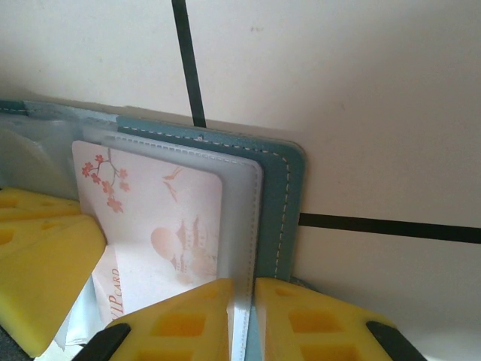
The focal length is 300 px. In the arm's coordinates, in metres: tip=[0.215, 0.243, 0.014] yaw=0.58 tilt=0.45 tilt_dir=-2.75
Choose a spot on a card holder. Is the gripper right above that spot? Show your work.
Card holder: pixel (285, 195)
Spot straight below the gripper: (246, 293)
Gap right in the image ≈ 0.011 m
Gap up in the image ≈ 0.035 m
Image right, in the arm's axes = (cos(yaw), sin(yaw)) = (cos(0.58), sin(0.58)) = (0.836, 0.548)
Image up, in the arm's axes = (-sin(yaw), cos(yaw)) = (-0.548, 0.836)
Move = gap right * image right + gap up * image up = 0.011 * (0.836, 0.548) + 0.035 * (-0.548, 0.836) = (-0.010, 0.035) m
New position = tip + move = (0.215, 0.243) + (-0.010, 0.035) = (0.205, 0.278) m
Distance to move = sqrt((-0.010)^2 + 0.035^2) = 0.036 m
Lined up (within 0.02 m)? 0.036 >= 0.02, so no
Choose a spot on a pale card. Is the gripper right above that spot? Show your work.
Pale card: pixel (150, 226)
Spot straight below the gripper: (246, 293)
Gap right in the image ≈ -0.032 m
Gap up in the image ≈ 0.019 m
Image right, in the arm's axes = (cos(yaw), sin(yaw)) = (cos(0.58), sin(0.58)) = (0.836, 0.548)
Image up, in the arm's axes = (-sin(yaw), cos(yaw)) = (-0.548, 0.836)
Move = gap right * image right + gap up * image up = -0.032 * (0.836, 0.548) + 0.019 * (-0.548, 0.836) = (-0.037, -0.002) m
New position = tip + move = (0.215, 0.243) + (-0.037, -0.002) = (0.178, 0.241) m
Distance to move = sqrt((-0.037)^2 + (-0.002)^2) = 0.037 m
Lined up (within 0.02 m)? 0.037 >= 0.02, so no
